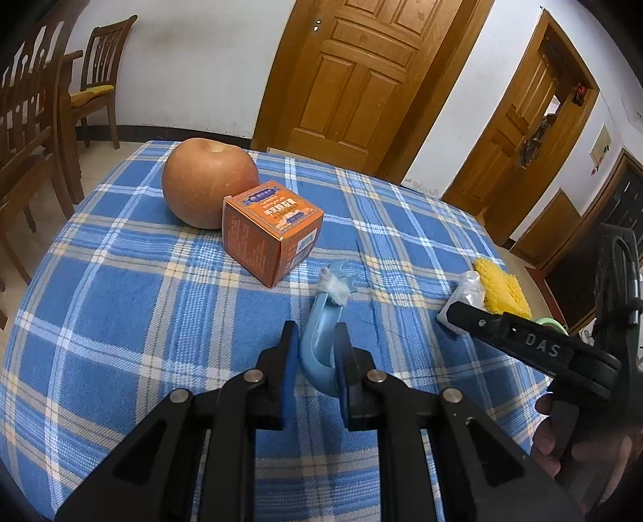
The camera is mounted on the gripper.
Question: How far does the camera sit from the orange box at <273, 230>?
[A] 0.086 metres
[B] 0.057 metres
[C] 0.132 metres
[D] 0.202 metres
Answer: [C] 0.132 metres

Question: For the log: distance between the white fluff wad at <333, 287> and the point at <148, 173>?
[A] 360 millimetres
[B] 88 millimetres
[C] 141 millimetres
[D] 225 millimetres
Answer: [D] 225 millimetres

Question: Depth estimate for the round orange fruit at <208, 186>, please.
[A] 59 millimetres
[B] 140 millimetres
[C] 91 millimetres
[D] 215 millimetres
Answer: [B] 140 millimetres

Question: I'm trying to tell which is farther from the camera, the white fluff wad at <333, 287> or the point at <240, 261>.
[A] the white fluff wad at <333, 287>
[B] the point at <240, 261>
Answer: [B] the point at <240, 261>

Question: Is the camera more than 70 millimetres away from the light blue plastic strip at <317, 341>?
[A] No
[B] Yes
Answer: [B] Yes

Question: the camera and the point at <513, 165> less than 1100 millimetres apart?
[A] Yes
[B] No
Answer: [B] No

